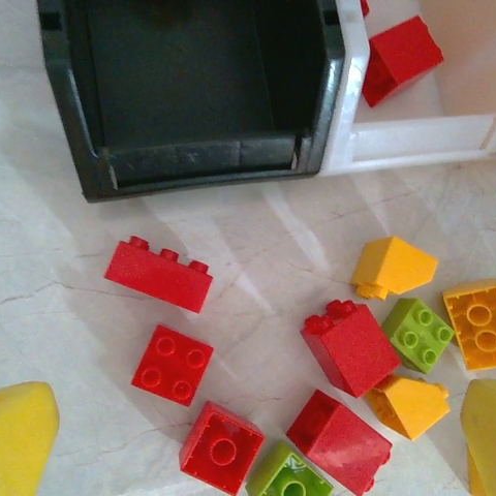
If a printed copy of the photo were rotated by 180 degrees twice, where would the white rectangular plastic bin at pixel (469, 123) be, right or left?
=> right
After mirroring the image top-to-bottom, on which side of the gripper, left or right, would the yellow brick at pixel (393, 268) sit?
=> right
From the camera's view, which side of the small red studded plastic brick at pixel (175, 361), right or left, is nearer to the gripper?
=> right
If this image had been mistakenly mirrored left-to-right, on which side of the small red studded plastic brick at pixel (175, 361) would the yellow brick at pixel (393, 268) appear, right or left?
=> left
